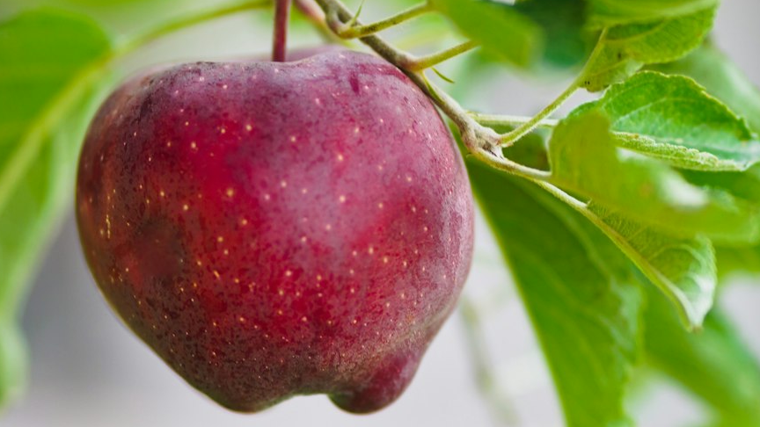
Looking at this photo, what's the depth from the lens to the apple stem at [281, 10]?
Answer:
15.2 inches
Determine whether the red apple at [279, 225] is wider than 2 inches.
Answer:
Yes
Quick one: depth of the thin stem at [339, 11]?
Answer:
14.1 inches
